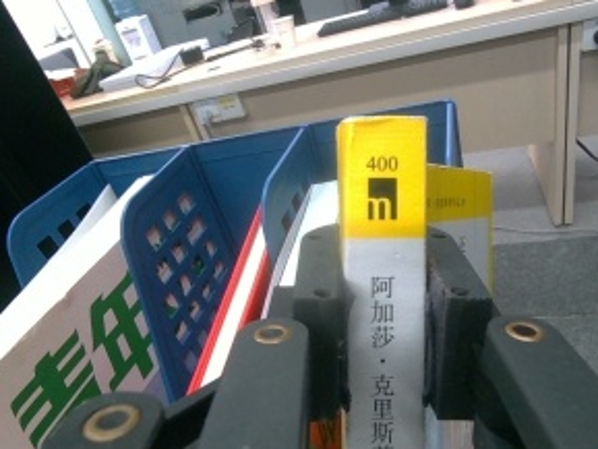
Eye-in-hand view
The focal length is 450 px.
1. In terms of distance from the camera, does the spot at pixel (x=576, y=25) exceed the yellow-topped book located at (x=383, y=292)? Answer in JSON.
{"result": true}
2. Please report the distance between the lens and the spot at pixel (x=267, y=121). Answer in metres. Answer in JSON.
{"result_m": 1.528}
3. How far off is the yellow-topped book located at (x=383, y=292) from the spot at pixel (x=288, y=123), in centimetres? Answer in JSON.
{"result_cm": 147.2}
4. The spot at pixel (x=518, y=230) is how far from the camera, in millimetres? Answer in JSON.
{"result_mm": 1538}
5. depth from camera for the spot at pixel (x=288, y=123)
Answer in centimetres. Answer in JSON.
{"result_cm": 151.3}
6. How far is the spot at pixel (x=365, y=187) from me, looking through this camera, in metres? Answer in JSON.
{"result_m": 0.083}
